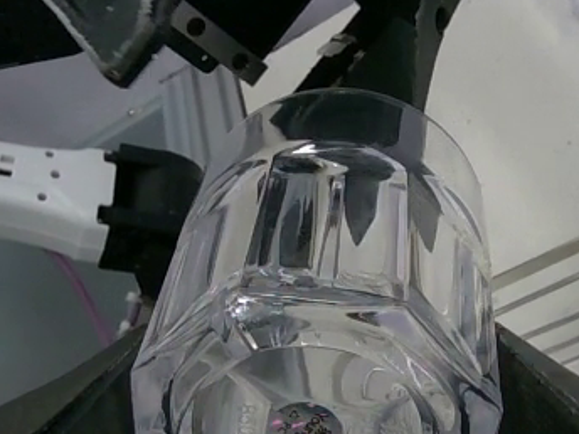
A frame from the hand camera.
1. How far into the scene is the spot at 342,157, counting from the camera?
The camera is 12.8cm from the spot at 342,157.
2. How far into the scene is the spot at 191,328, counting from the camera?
The camera is 10.2cm from the spot at 191,328.
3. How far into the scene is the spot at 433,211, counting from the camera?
The camera is 12.6cm from the spot at 433,211.
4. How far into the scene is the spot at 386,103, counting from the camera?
The camera is 14.9cm from the spot at 386,103.
